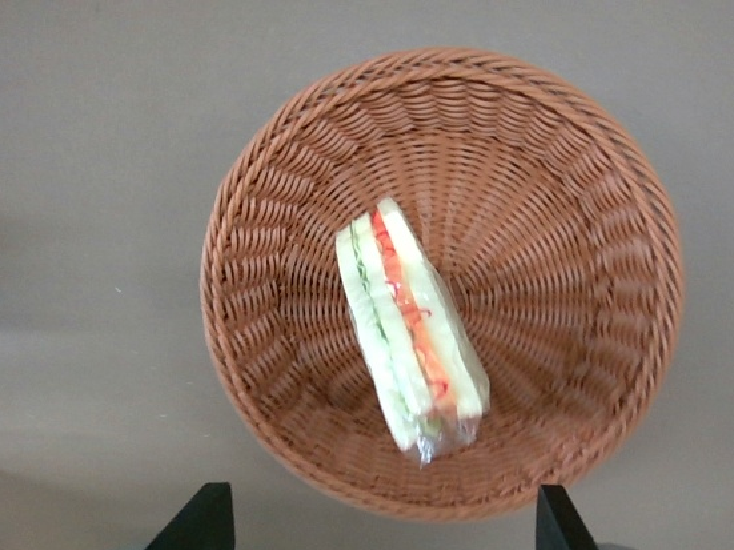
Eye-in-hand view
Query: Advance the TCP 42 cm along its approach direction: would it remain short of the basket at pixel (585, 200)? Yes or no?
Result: no
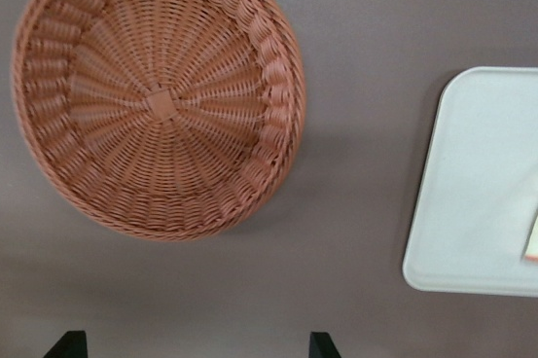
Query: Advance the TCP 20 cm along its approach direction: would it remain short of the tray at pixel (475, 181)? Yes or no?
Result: yes
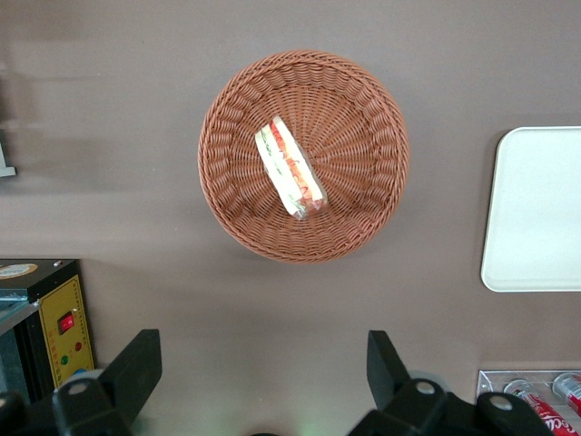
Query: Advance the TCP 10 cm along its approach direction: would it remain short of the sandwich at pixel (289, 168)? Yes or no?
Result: yes
